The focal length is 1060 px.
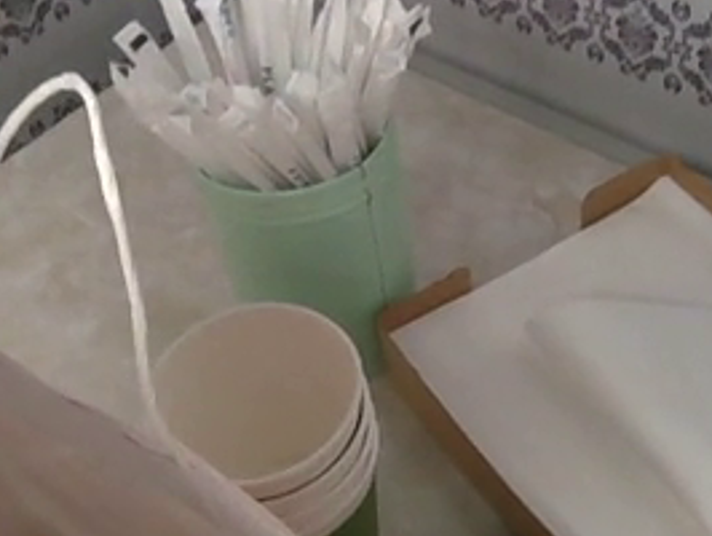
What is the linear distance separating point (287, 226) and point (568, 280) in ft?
0.561

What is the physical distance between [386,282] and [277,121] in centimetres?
14.1

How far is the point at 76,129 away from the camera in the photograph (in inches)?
31.61

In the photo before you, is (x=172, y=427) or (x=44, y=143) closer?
(x=172, y=427)

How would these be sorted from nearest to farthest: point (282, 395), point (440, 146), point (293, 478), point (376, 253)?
point (293, 478)
point (282, 395)
point (376, 253)
point (440, 146)

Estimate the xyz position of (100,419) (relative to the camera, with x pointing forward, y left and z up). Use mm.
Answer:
(297, 71, -42)

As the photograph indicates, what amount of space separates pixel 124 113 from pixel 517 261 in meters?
0.334

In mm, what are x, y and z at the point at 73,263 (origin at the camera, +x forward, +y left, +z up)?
(708, 187, 2)

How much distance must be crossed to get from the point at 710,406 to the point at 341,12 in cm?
26.1

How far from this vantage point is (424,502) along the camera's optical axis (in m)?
0.552

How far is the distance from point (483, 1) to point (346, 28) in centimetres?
28.6

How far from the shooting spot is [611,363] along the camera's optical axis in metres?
0.535

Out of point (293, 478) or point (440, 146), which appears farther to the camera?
point (440, 146)

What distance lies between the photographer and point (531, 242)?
0.664m

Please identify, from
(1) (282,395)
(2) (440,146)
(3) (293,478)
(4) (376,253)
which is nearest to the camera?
(3) (293,478)

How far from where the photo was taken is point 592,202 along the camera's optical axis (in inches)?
24.29

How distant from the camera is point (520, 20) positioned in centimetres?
74.3

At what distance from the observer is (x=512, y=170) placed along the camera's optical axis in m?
0.710

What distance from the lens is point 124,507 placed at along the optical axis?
348mm

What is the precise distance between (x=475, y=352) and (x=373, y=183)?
4.39 inches

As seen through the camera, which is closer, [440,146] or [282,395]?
[282,395]

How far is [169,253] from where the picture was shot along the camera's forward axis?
0.701m

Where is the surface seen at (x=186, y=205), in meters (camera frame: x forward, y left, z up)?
(0.731, 0.116, 0.043)
